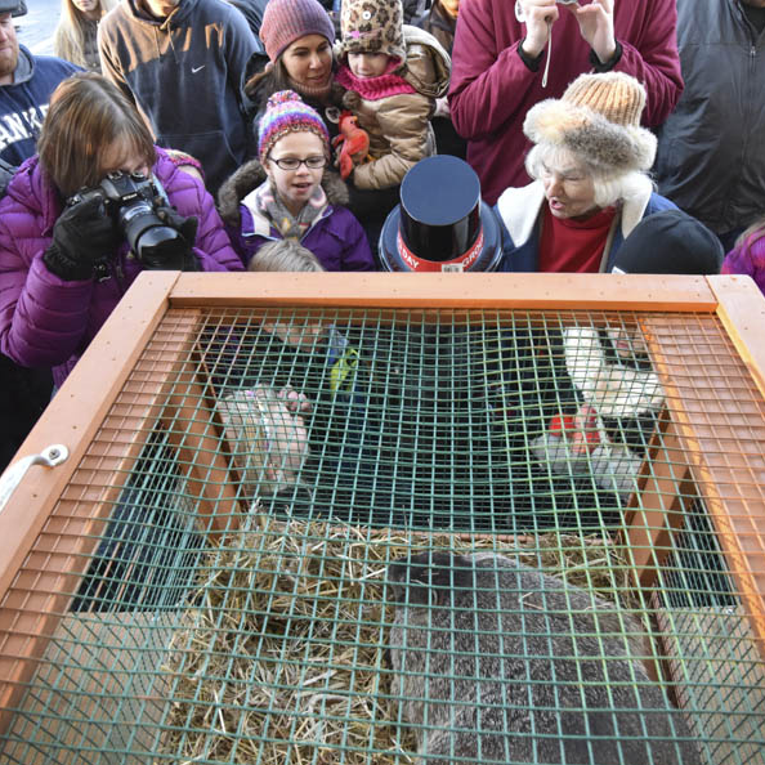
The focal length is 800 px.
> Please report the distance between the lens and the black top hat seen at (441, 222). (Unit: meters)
Approx. 1.289 meters
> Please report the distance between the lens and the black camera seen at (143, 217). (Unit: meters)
Approx. 1.330 meters
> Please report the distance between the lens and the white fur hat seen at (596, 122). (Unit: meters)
Approx. 1.555 meters
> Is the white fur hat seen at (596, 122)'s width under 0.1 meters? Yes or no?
No
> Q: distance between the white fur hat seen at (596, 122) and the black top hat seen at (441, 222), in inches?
Approx. 18.9 inches
